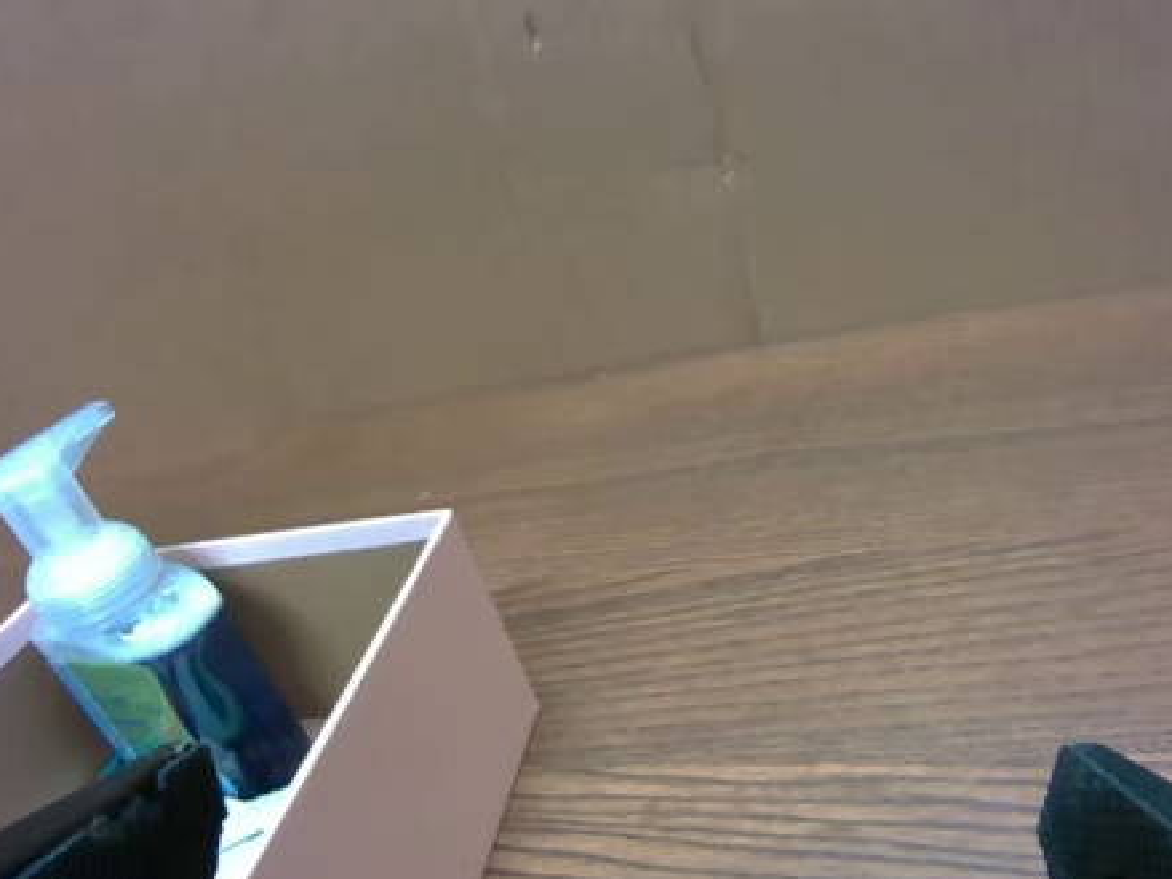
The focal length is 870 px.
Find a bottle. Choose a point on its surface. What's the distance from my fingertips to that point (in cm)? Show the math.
Where the fingertips would meet: at (617, 795), depth ≈ 9.5 cm
Bottle: at (137, 639), depth ≈ 30.7 cm
Forward = object depth − fingertip depth = 30.7 − 9.5 = 21.2 cm
Right of the fingertips ≈ -17.2 cm
Down from the fingertips ≈ 2.3 cm
Straight-line distance = √(forward² + right² + down²) = √(21.2² + (-17.2)² + 2.3²) = 27.4 cm
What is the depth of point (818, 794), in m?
0.300
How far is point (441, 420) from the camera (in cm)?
67.8
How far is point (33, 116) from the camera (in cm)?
64.0
